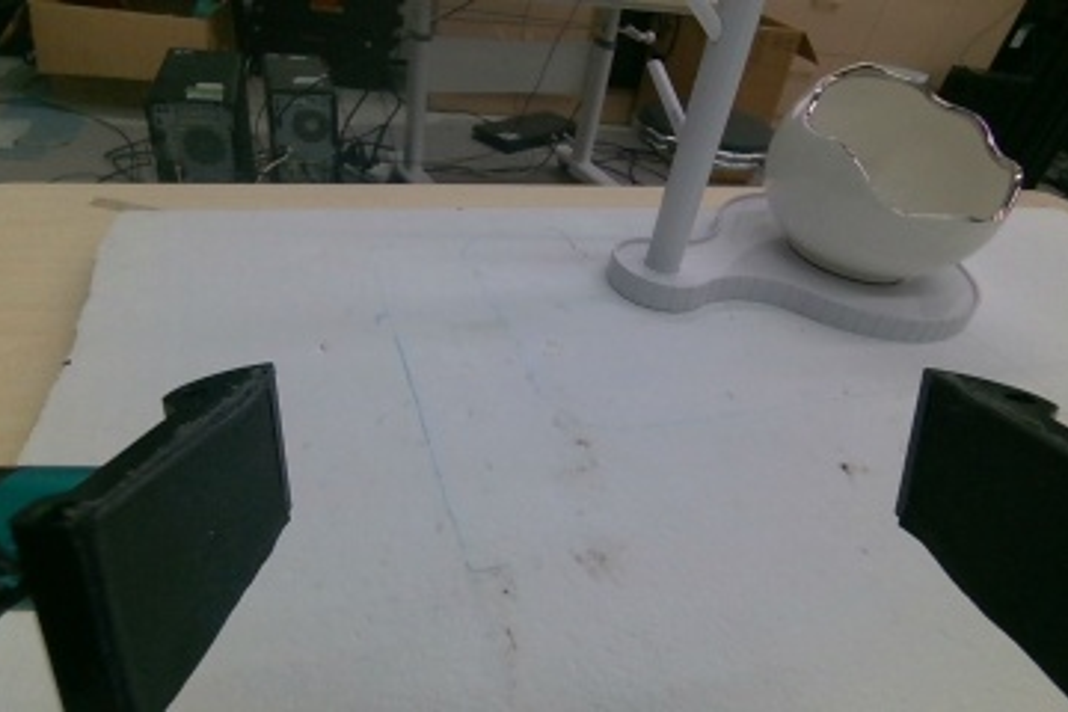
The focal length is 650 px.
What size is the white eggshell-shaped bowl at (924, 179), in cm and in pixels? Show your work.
Real size ≈ 12.6 cm
Edge pixels: (782, 125), (986, 241)
Apparent size = √((986 - 782)² + (241 - 125)²) = 235 px
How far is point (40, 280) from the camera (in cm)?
32.5
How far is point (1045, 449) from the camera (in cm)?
6.9
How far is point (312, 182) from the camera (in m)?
1.610
